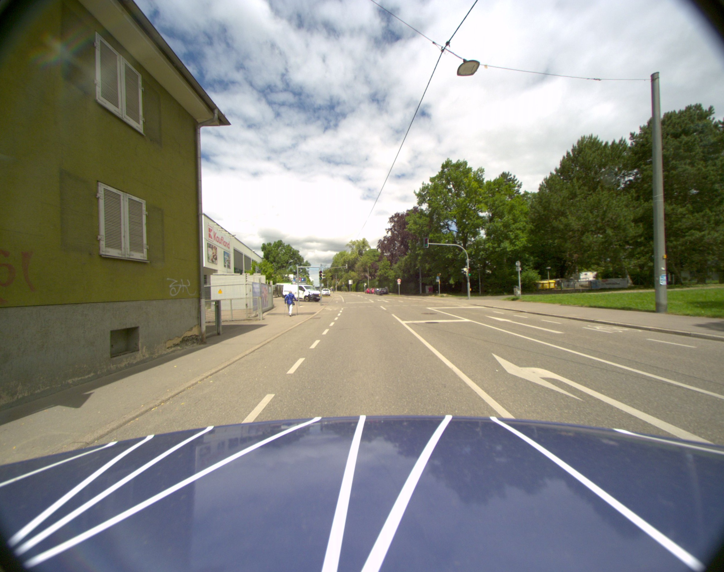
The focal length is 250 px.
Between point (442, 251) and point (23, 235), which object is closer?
point (23, 235)

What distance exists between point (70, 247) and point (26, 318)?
3.98 feet

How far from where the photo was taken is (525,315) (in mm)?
13450

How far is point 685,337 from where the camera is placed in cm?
721

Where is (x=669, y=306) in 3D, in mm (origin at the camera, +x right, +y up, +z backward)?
(14550, -821, -12105)

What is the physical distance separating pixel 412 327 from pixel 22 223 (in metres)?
9.65

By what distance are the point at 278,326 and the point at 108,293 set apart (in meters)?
7.17

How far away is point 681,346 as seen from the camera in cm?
653

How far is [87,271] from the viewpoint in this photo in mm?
4374

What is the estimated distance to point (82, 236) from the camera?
4.30 m

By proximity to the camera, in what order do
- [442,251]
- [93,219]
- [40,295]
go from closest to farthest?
1. [40,295]
2. [93,219]
3. [442,251]

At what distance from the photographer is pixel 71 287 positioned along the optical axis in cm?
412

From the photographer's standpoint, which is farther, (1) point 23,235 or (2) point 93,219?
(2) point 93,219

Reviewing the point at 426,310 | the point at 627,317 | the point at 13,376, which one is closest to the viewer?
the point at 13,376

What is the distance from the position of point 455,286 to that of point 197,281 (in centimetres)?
4222

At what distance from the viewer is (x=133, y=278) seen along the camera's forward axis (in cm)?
522

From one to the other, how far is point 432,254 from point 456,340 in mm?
33025

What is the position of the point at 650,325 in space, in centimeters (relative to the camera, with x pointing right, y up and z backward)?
(1003, -126, -886)

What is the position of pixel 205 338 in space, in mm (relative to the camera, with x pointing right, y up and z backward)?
(-4824, -1513, -7784)

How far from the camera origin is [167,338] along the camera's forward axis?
6.08 m

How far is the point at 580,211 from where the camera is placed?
2538cm

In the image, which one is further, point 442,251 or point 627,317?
point 442,251

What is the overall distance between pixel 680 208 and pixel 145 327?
3556 cm
